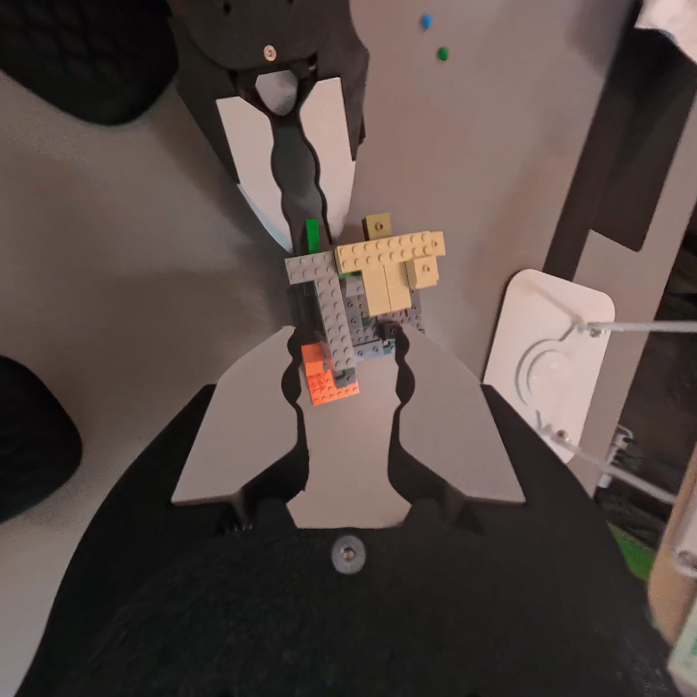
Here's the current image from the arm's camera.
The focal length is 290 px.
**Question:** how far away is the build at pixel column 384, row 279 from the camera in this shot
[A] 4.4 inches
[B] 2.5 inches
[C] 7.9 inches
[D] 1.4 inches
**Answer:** [C]

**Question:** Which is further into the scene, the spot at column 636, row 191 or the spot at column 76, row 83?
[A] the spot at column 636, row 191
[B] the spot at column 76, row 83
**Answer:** [A]

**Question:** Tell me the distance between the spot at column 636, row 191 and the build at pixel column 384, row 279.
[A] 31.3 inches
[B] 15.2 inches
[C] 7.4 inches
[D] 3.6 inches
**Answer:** [B]

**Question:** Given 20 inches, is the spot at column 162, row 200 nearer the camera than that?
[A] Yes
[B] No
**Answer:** [A]

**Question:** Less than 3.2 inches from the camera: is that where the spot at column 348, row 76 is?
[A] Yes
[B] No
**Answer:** [B]

